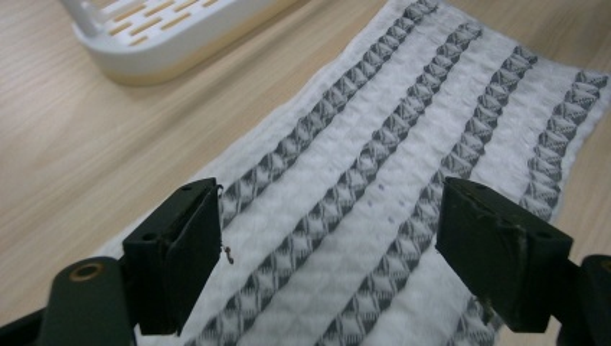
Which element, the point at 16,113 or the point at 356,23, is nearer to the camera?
the point at 16,113

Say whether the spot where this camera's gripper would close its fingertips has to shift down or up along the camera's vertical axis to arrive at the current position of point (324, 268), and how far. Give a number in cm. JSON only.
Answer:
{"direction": "down", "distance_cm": 3.3}

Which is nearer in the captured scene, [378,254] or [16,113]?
[378,254]

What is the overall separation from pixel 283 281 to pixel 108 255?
0.252 feet

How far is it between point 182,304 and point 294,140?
0.107m

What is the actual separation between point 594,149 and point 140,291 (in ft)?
0.722

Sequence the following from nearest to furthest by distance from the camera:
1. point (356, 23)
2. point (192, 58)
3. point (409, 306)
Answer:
point (409, 306) < point (192, 58) < point (356, 23)

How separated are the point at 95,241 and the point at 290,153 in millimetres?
97

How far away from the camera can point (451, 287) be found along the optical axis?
5.17 inches

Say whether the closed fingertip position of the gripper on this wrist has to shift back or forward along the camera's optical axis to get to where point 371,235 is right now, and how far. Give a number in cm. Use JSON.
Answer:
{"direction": "forward", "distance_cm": 2.8}

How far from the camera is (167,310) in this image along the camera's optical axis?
6.6 cm

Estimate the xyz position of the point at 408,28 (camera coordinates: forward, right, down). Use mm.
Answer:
(210, 69, -98)

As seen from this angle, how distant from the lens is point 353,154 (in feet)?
0.531

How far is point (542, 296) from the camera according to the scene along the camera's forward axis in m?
0.064

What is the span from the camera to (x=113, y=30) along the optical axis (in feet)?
0.577

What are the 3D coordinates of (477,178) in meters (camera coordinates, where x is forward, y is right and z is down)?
(0.156, 0.086, 0.002)

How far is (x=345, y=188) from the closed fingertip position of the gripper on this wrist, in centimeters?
4.0

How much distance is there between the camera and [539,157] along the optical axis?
0.535 feet

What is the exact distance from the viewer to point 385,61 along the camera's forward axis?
0.640ft

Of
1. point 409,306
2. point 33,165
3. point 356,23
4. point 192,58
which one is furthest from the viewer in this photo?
point 356,23

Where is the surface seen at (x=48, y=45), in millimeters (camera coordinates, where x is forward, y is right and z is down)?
(196, -163, -81)

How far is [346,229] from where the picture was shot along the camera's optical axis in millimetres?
143

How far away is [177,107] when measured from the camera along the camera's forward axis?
0.175 m

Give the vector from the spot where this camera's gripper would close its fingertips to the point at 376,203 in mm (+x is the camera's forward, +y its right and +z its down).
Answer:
(36, 24, 7)

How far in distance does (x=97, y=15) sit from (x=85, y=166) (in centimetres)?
8.6
